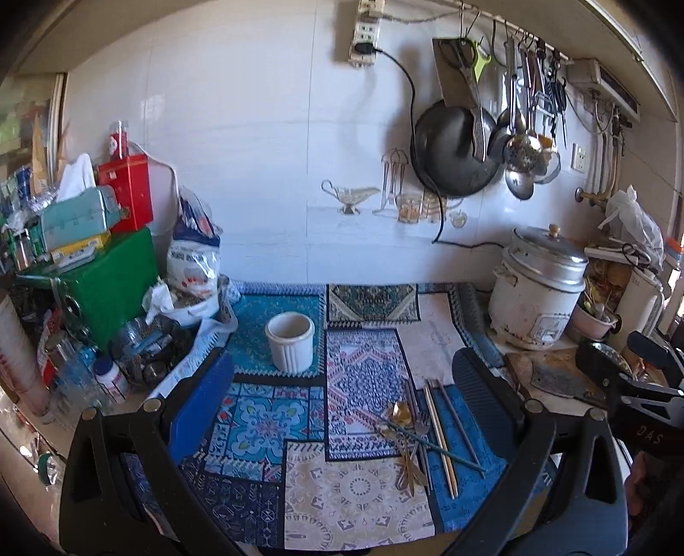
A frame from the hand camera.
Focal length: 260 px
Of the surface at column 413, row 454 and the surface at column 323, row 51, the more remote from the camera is the surface at column 323, row 51.
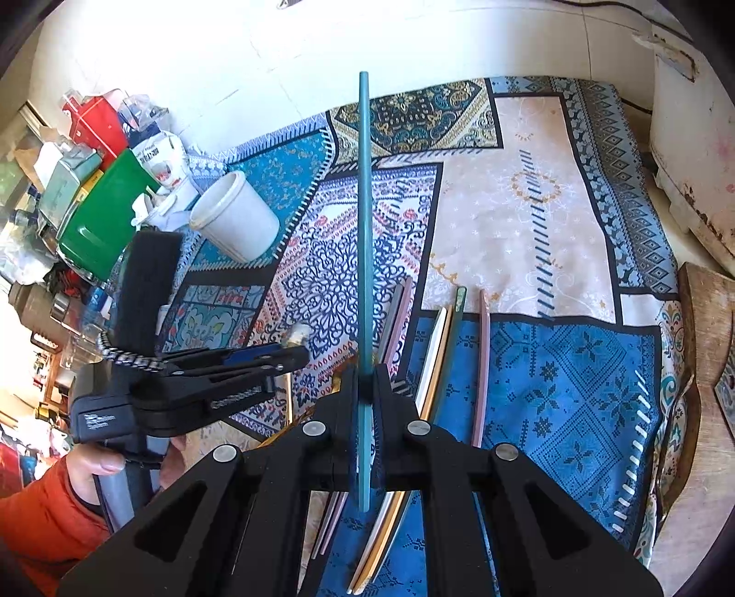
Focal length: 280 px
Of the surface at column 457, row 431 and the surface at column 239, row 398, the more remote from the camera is the surface at column 457, row 431.
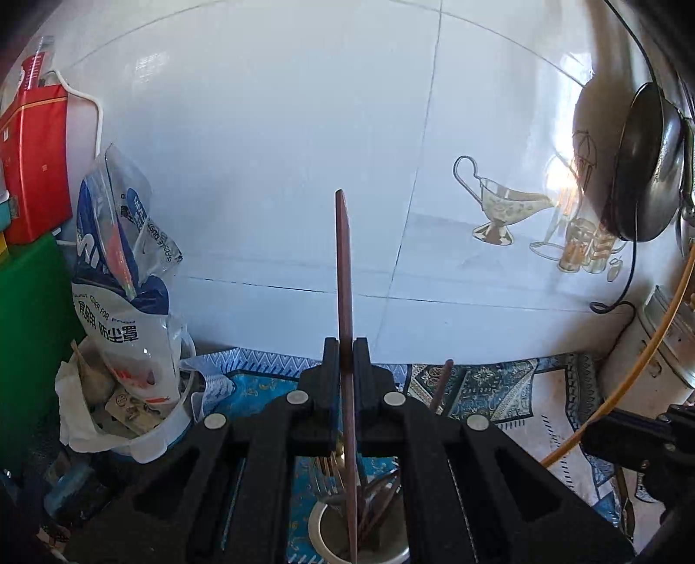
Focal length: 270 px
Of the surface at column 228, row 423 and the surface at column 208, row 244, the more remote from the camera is the surface at column 208, row 244.
